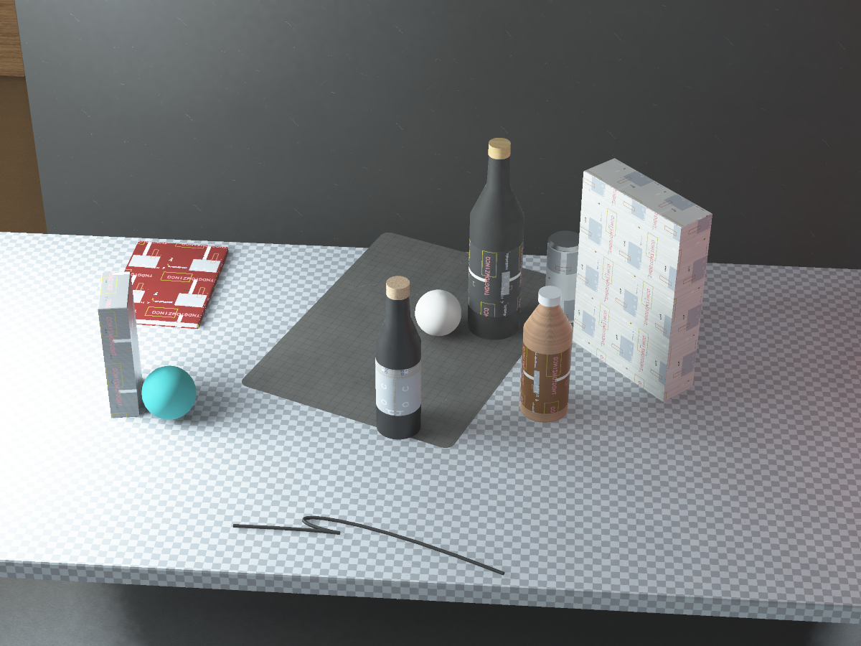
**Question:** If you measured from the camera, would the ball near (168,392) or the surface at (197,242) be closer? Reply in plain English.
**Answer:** That would be the ball near (168,392).

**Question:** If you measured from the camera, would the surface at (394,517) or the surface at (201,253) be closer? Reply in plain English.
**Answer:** That would be the surface at (394,517).

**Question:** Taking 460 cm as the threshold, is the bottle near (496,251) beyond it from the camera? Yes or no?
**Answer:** No.

